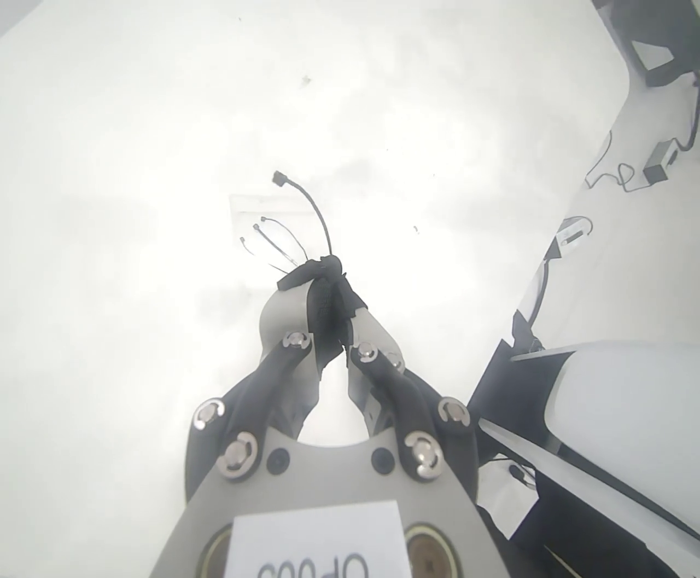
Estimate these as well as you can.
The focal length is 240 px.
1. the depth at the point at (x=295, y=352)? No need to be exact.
~9 centimeters
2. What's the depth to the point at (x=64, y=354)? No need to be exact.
~21 centimeters
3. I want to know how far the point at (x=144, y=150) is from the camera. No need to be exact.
~23 centimeters
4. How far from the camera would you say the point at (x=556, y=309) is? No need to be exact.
~148 centimeters
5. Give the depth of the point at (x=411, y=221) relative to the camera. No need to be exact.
~31 centimeters
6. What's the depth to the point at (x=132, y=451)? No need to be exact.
~23 centimeters
